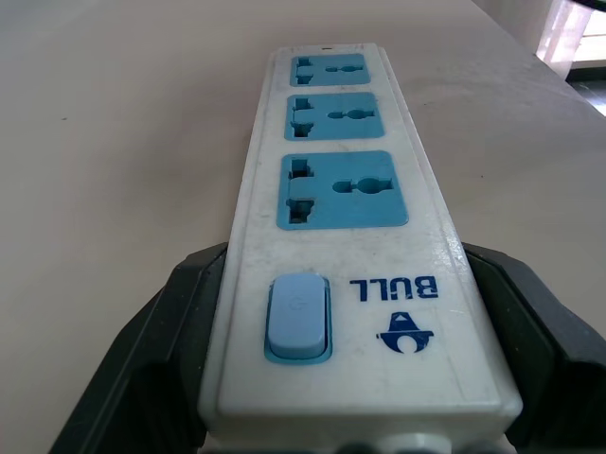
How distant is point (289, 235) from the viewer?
0.297 ft

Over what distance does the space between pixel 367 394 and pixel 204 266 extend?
0.042 m

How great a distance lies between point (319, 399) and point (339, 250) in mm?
34

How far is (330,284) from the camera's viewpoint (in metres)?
0.080

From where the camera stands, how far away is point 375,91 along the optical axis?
0.146 m

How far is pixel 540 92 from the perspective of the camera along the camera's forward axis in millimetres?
210

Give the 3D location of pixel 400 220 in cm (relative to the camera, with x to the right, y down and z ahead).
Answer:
(2.4, -0.2, 9.3)

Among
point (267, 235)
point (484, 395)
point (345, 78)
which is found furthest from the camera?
point (345, 78)

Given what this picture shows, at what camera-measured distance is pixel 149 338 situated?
0.063 m

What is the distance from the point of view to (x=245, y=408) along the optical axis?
62mm

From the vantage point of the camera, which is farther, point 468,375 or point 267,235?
point 267,235

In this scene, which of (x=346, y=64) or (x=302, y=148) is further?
(x=346, y=64)

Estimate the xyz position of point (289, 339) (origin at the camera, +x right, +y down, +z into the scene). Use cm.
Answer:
(-0.3, 2.0, 6.8)

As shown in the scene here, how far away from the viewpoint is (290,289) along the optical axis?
0.075 meters

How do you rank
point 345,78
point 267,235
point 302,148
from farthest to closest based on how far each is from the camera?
point 345,78 > point 302,148 > point 267,235

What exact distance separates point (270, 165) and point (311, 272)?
0.047 m

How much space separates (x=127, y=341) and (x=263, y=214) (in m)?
0.046

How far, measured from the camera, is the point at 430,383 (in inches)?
2.52

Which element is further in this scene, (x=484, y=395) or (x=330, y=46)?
(x=330, y=46)

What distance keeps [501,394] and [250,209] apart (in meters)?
0.069

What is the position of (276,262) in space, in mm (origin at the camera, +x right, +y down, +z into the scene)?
(-6, 8, 85)

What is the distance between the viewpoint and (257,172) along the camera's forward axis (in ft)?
0.369

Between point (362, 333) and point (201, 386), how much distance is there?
0.031 meters
